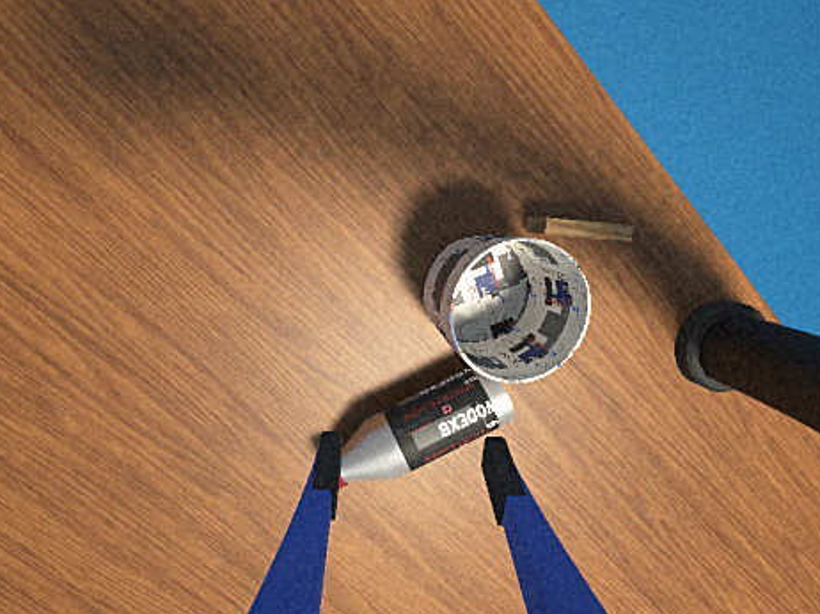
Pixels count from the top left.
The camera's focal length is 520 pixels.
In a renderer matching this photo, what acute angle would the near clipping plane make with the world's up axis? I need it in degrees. 73 degrees.
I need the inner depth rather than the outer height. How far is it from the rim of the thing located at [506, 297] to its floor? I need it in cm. 9.6 centimetres.
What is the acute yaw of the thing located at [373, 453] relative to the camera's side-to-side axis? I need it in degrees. 24 degrees.
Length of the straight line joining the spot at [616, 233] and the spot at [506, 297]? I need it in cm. 10.6 centimetres.
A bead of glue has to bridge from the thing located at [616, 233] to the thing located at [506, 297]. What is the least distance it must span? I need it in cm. 1.7 centimetres.
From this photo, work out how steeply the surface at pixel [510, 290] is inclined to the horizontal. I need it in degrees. 0 degrees.
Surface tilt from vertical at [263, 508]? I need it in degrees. 90 degrees.
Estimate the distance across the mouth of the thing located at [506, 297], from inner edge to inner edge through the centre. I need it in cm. 10.3 centimetres.
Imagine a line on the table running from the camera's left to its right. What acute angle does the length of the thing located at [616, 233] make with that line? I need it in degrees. 6 degrees.
